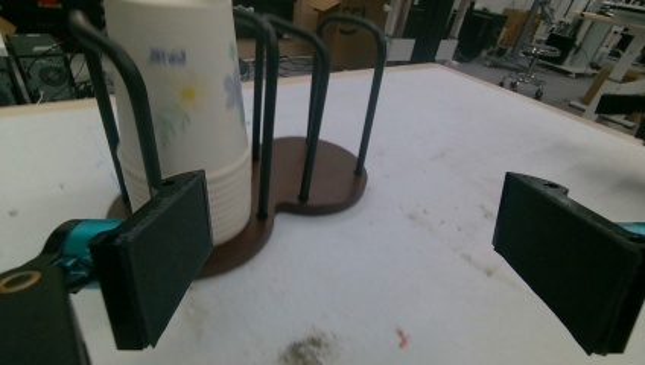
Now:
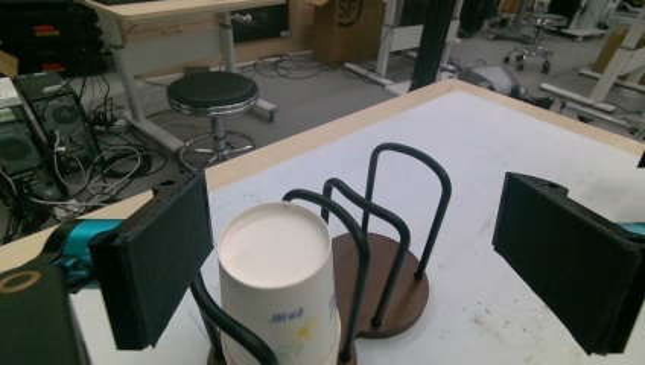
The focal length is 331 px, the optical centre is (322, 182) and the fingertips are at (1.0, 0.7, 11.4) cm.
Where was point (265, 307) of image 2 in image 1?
[142, 37]
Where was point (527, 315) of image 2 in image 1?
[464, 219]
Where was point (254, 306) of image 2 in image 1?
[131, 29]
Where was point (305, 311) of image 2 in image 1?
[187, 58]
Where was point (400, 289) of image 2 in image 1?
[336, 179]
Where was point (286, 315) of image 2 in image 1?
[166, 55]
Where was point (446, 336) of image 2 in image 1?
[377, 223]
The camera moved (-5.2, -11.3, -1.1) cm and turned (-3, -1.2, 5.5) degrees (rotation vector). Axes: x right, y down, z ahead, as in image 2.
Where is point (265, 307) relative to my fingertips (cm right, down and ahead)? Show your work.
Same point in image 1: (142, 37)
Lens distortion: small
Without the rotation = (142, 37) rotated by (3, 1.2, -5.5) degrees = (133, 36)
Parallax in y = 36 - 307 = -271 px
Pixels from centre = 36 - 182 = -146 px
Depth = (focal length * move down - pixels from centre * move ahead) / parallax = (331 * (-11.3) - (-146) * (-1.1)) / (-271) = (-3740.3 - 160.6) / (-271) = -3900.9 / (-271) = 14.4 cm
Right of the camera = (x - centre x) * depth / focal length = (265 - 322) * 14.4 / 331 = -2.5 cm
Down from the camera = (y - centre y) * depth / focal length = (307 - 182) * 14.4 / 331 = 5.4 cm
From the fingertips = (right, down, depth) - fingertips = (-2.5, 5.4, 14.4) - (1.0, 0.7, 11.4) = (-3.5, 4.7, 3.0) cm
Between the fingers? no
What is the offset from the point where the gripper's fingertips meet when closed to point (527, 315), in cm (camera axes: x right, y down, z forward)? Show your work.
Same point in image 1: (464, 219)
Lens distortion: small
Without the rotation = (464, 219) rotated by (3, 1.2, -5.5) degrees = (474, 188)
Parallax in y = 188 - 315 = -127 px
Pixels from centre = 188 - 182 = 6 px
Depth = (focal length * move down - pixels from centre * move ahead) / parallax = (331 * (-11.3) - 6 * (-1.1)) / (-127) = (-3740.3 - (-6.6)) / (-127) = -3733.7 / (-127) = 29.4 cm
Right of the camera ~ 18.3 cm
Down from the camera ~ 12.0 cm
From the fingertips = (right, down, depth) - fingertips = (18.3, 12.0, 29.4) - (1.0, 0.7, 11.4) = (17.3, 11.3, 18.0) cm
Between the fingers? no
